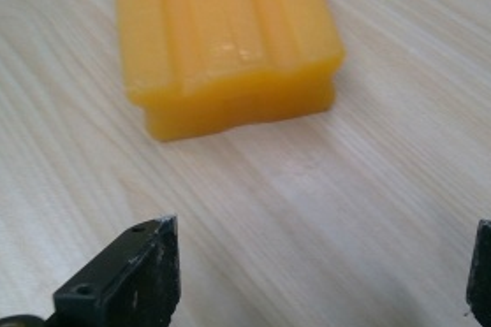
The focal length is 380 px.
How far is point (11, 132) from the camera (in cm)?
14.7
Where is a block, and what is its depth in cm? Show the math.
Position in the image: (227, 58)
Edges: (122, 69), (337, 69)
Size in the image = 337 − 122 = 215 px
Physical size ≈ 7.0 cm
Depth = focal length × physical size / size in the image = 380 × 7.0 / 215 = 12.4 cm
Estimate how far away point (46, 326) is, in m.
0.061
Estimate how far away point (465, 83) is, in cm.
15.3
